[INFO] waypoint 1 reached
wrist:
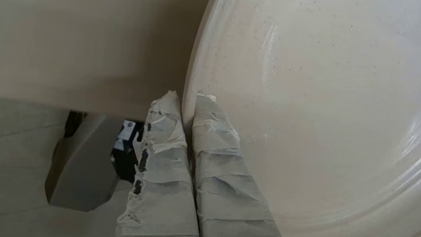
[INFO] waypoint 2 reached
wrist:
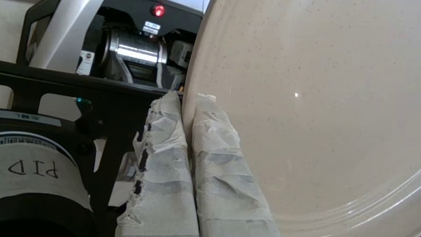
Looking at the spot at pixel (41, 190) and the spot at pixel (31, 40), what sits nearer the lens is the spot at pixel (41, 190).
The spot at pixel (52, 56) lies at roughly 0.813 m from the camera.
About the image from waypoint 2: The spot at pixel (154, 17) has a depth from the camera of 0.891 m.
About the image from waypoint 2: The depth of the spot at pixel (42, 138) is 0.198 m.
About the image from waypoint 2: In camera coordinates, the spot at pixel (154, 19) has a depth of 0.897 m.
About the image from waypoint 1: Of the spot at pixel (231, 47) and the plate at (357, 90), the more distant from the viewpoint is the plate at (357, 90).
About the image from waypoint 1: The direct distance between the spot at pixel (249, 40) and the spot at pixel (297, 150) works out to 0.062 m.
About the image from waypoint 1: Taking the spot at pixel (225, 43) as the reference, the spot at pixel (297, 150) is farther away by 0.044 m.
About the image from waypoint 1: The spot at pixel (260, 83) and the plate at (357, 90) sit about 0.052 m from each other.
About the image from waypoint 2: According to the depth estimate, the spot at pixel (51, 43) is 0.807 m from the camera.
